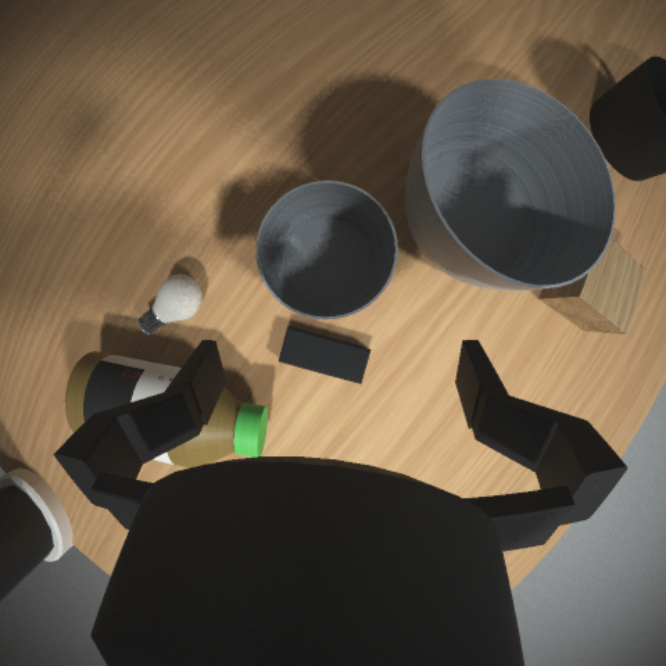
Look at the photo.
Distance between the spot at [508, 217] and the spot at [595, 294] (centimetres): 7.9 cm
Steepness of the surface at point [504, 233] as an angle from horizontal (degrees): 0 deg
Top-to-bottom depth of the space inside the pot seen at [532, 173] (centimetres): 7.9 cm
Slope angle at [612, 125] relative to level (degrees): 88 deg
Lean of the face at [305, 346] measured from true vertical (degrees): 90 deg
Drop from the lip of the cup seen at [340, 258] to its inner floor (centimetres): 4.5 cm
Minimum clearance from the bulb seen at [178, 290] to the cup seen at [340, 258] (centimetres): 4.8 cm
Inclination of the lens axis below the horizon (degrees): 87 deg
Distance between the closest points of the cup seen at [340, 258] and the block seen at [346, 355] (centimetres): 1.4 cm
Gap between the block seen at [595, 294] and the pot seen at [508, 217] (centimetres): 1.8 cm
